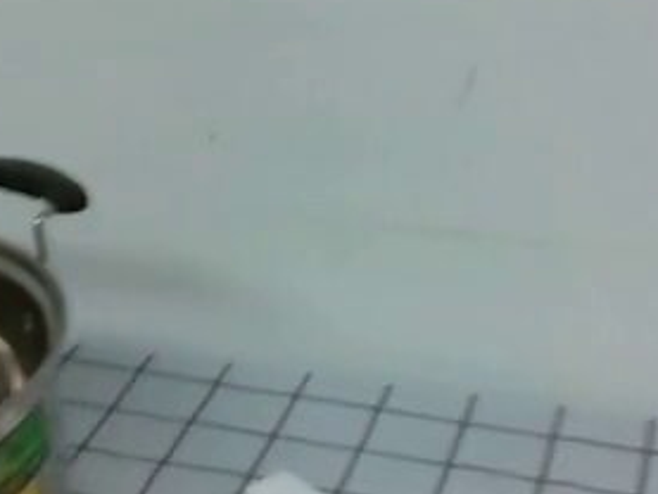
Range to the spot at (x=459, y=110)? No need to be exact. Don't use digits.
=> Seventy-two centimetres
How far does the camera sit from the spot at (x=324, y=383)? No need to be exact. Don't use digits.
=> Eighty centimetres
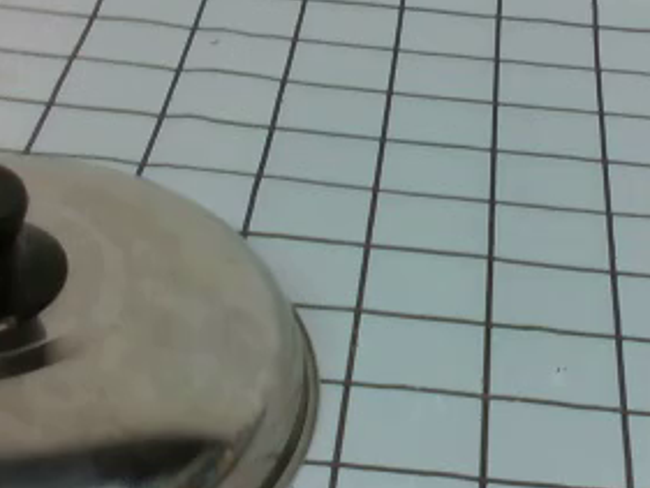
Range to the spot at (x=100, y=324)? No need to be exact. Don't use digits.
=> Forty-three centimetres
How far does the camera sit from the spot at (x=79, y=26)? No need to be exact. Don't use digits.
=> Sixty-six centimetres
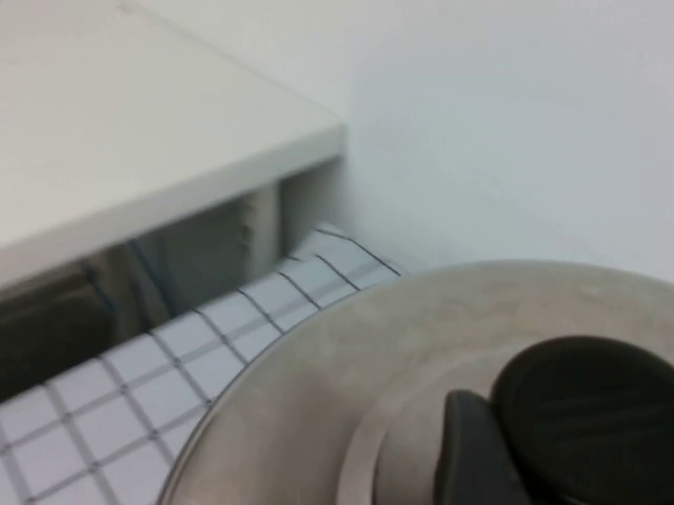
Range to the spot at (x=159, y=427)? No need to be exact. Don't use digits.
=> Forty-two centimetres
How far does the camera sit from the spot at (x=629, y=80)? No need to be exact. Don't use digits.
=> Thirty-seven centimetres
